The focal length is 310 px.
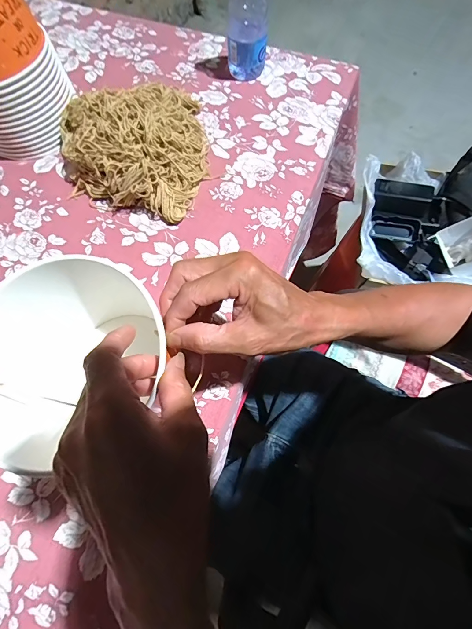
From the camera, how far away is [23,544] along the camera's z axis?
0.312 meters

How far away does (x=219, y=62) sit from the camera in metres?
0.566

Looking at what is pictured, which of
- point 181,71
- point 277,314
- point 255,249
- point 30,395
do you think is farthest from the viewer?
point 181,71

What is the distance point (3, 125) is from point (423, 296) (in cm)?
62.1

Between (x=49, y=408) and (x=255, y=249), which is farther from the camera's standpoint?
(x=255, y=249)

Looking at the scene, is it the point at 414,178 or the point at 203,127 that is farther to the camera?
the point at 414,178

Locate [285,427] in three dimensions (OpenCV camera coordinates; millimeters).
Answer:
(86, 195, 540)

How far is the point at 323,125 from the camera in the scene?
0.502 meters

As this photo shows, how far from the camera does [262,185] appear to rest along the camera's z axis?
0.466m

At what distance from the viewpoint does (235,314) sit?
246 millimetres

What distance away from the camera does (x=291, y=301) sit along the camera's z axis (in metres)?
0.243

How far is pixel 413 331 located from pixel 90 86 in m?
0.659

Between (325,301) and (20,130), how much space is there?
527 mm

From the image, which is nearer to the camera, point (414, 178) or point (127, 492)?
point (127, 492)

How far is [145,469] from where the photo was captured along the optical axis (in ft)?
0.538

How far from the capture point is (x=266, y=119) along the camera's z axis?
512 millimetres

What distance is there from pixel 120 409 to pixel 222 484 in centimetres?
43.4

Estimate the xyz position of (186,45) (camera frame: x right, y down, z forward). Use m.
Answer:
(-0.093, -0.505, 0.588)

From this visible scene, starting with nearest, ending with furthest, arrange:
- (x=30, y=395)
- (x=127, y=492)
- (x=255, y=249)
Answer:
(x=127, y=492) < (x=30, y=395) < (x=255, y=249)

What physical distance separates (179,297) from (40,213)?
355 mm

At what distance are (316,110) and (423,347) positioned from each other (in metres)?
0.417

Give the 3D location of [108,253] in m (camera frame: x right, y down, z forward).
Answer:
(-0.175, -0.084, 0.430)

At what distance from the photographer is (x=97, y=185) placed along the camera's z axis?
449 millimetres
